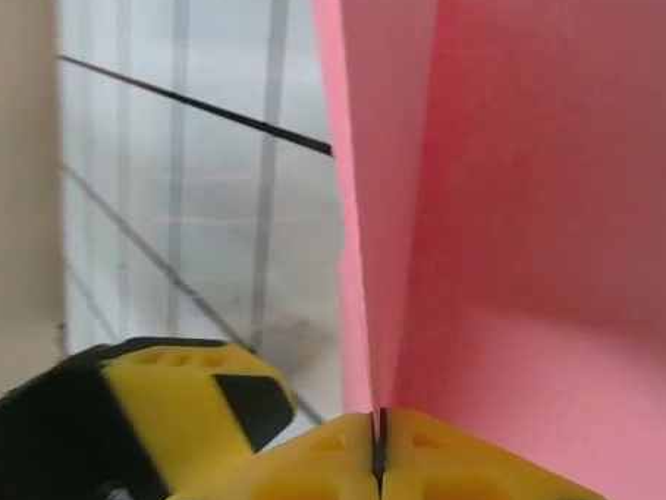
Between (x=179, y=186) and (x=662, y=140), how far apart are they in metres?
0.258

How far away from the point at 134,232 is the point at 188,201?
10.6 cm

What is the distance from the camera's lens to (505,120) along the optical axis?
124 millimetres

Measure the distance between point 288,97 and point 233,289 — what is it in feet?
0.320

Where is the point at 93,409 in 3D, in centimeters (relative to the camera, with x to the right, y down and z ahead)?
(-7.7, 5.1, 19.2)

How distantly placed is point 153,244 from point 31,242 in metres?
0.330

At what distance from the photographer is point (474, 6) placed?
127mm

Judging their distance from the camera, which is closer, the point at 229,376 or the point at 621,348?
the point at 621,348

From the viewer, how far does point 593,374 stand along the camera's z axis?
11.9cm

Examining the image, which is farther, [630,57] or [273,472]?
[630,57]

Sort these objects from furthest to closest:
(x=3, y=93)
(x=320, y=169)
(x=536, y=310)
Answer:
(x=3, y=93) → (x=320, y=169) → (x=536, y=310)

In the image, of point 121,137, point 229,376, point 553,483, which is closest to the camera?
point 553,483

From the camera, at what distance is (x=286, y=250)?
0.741ft

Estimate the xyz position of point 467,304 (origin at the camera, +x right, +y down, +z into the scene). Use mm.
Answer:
(33, 13, 139)

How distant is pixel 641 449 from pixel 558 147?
0.063 m

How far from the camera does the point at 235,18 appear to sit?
242 mm

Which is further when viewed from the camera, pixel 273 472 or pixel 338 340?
pixel 338 340

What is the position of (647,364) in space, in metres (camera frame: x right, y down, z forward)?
(0.061, 0.022, 0.109)

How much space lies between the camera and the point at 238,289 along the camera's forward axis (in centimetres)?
26.6

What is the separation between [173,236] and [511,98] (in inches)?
9.64

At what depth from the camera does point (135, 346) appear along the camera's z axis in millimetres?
202

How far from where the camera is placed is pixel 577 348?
120 millimetres

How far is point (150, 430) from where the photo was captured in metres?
0.189
